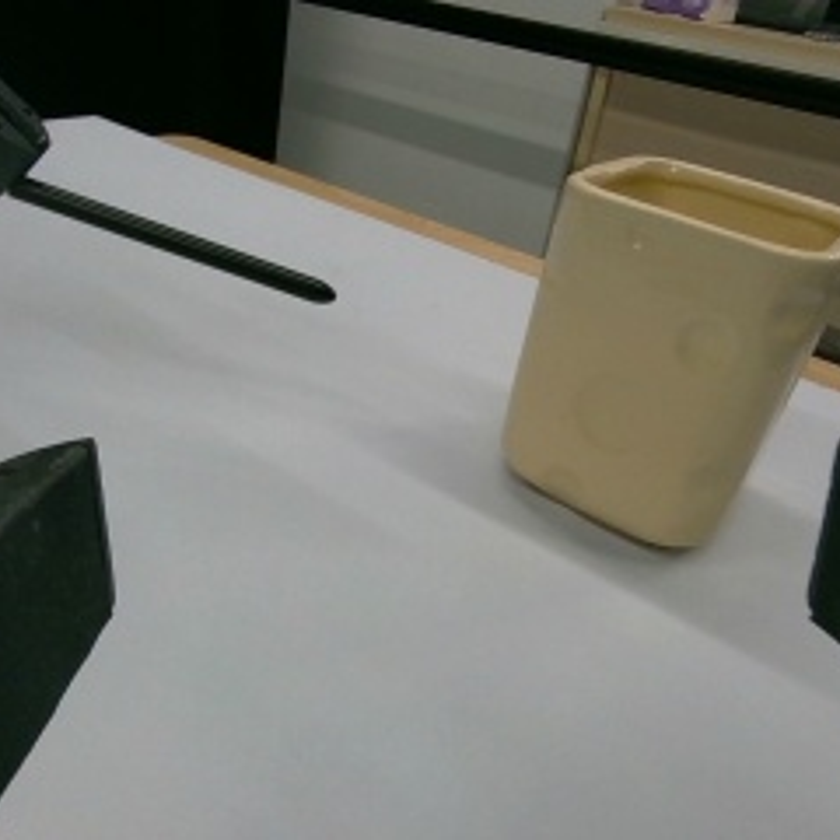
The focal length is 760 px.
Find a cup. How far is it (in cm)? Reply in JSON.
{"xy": [698, 257], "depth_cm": 20.7}
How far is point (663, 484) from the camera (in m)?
0.239
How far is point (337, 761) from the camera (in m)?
0.177
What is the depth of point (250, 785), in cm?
16.9
